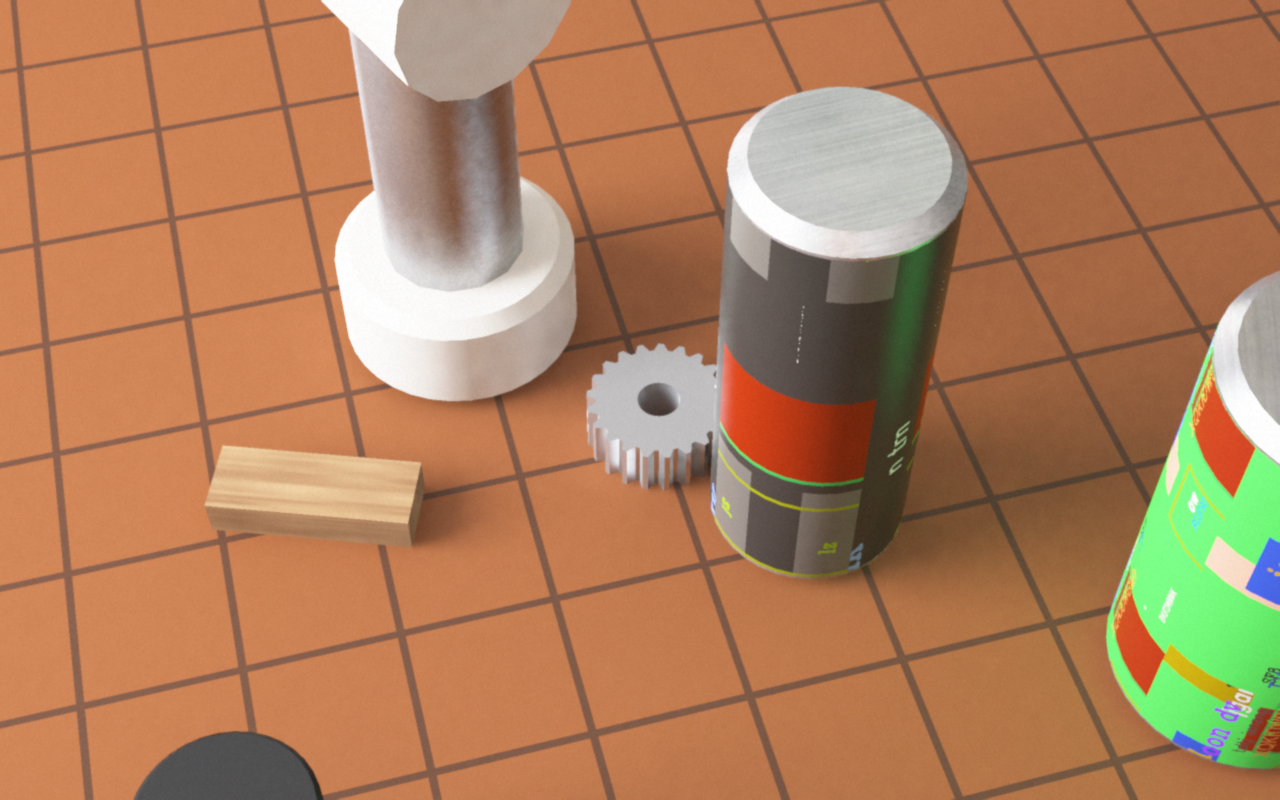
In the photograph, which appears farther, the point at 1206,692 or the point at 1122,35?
the point at 1122,35

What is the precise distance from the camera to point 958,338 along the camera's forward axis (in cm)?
55.1

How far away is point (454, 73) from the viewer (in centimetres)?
44.0

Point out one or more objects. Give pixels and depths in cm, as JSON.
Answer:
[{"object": "can", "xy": [829, 323], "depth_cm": 41.2}, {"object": "block", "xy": [316, 496], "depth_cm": 50.1}]

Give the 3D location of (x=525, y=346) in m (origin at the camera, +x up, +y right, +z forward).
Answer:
(0.015, -0.032, 0.522)

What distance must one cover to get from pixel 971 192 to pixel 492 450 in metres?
0.18

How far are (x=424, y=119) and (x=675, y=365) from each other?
0.349 ft

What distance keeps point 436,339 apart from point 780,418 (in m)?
0.11

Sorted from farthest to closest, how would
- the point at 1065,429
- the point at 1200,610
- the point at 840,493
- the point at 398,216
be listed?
1. the point at 1065,429
2. the point at 398,216
3. the point at 840,493
4. the point at 1200,610

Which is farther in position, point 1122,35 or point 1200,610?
point 1122,35

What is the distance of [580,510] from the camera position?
512mm

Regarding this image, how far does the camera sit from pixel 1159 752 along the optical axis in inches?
18.38

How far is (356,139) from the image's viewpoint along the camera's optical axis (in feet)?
1.98

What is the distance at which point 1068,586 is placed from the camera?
1.631 feet

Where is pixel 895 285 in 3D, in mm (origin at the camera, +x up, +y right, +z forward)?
(25, 56, 404)

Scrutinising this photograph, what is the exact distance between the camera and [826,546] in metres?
0.48

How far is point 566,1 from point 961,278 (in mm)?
175

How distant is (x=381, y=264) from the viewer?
0.52m
